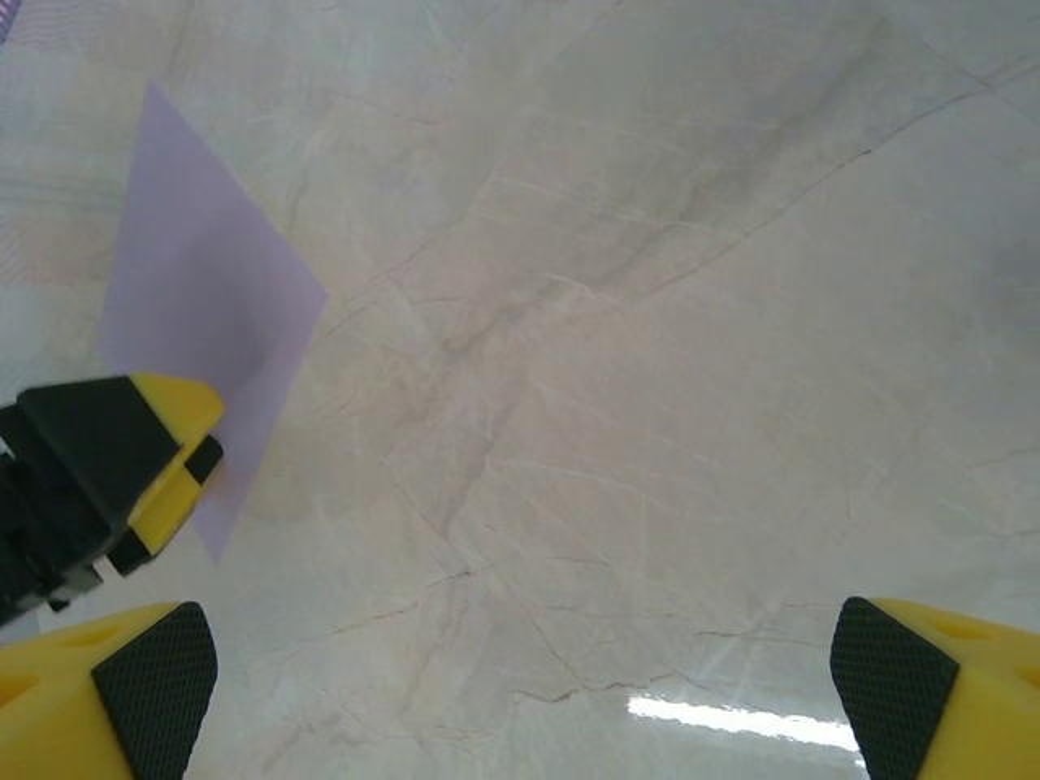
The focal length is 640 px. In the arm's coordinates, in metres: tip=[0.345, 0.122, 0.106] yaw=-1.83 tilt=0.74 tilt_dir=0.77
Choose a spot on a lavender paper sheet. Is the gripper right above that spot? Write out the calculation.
Lavender paper sheet: at (215, 301)
Where the gripper would land: (744, 492)
Offset right in the picture ~ -0.272 m
Offset up in the picture ~ 0.059 m
Picture right, in the arm's axes = (cos(yaw), sin(yaw)) = (cos(-1.83), sin(-1.83)) = (-0.256, -0.967)
Picture up, in the arm's axes = (-sin(yaw), cos(yaw)) = (0.967, -0.256)
Move = offset right * picture right + offset up * picture up = -0.272 * (-0.256, -0.967) + 0.059 * (0.967, -0.256) = (0.127, 0.248) m
Goal = tip + move = (0.345, 0.122) + (0.127, 0.248) = (0.472, 0.370) m
Distance to move = sqrt(0.127**2 + 0.248**2) = 0.279 m
Lined up (within 0.02 m)? 0.279 >= 0.02, so no
